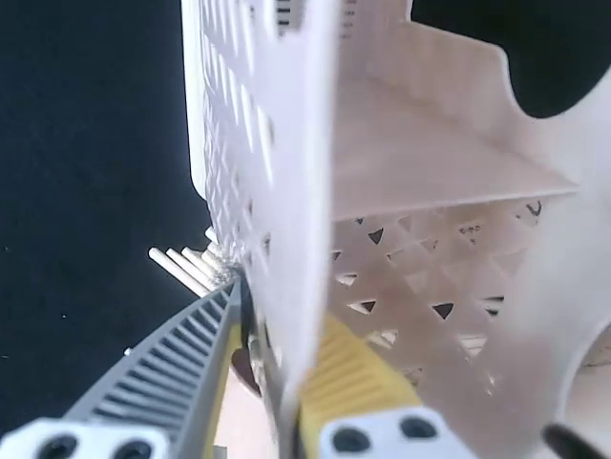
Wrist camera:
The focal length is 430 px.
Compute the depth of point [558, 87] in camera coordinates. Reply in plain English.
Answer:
Point [558, 87] sits about 9.0 inches away.
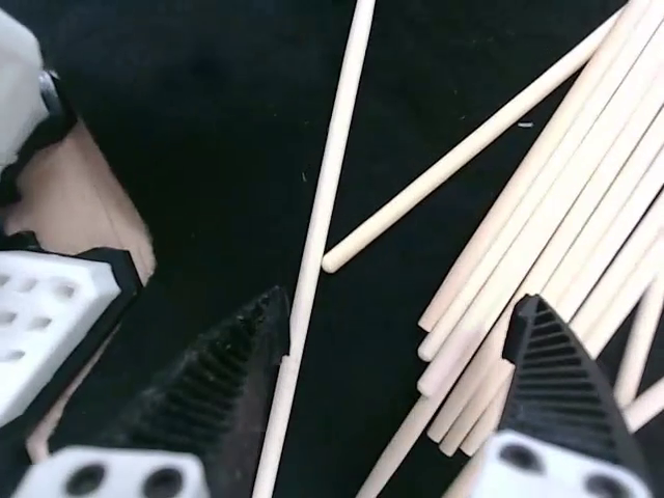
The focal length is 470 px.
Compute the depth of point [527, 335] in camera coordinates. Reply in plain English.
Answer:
Point [527, 335] sits about 4.2 inches away.
